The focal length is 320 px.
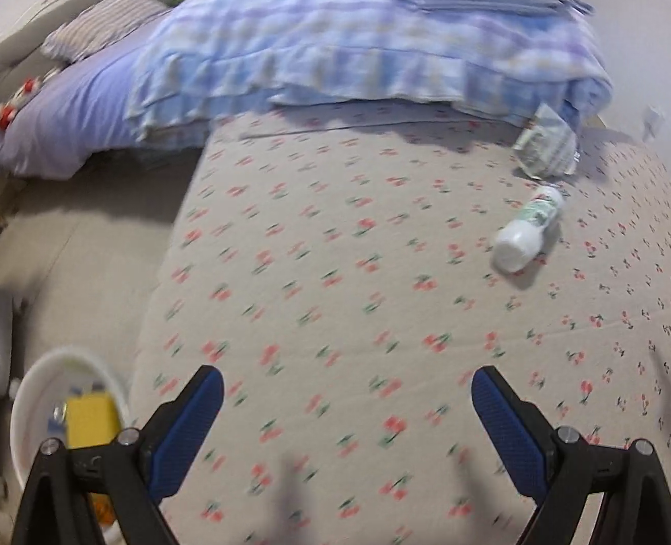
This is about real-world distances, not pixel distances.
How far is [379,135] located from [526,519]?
35.2cm

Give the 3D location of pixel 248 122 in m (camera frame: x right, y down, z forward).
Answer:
(-0.102, -0.175, 0.330)

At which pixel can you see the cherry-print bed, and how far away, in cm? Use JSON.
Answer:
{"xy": [360, 279], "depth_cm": 21.8}

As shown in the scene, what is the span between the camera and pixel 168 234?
68.7 cm

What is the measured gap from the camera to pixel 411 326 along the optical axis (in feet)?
0.643

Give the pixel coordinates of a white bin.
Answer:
[39, 397]

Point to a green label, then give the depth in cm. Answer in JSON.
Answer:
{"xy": [537, 211], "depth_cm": 19.3}

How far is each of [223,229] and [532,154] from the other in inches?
12.30

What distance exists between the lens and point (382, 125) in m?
0.316

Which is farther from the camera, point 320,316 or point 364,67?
point 364,67

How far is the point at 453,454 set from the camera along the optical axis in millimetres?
150

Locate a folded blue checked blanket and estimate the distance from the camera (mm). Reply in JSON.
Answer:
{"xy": [360, 48], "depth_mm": 269}

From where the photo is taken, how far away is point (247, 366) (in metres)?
0.190

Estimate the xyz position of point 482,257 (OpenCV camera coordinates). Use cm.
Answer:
(11.0, -1.2, 22.0)

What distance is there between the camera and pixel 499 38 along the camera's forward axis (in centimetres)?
23.2

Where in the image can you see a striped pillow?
[103,27]

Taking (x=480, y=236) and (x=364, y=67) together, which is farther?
(x=364, y=67)

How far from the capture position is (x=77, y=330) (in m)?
0.565

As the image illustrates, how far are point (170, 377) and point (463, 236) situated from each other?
9.42 inches

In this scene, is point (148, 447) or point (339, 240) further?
point (339, 240)

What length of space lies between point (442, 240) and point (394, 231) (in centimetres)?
3.8

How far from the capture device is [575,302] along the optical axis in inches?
7.53
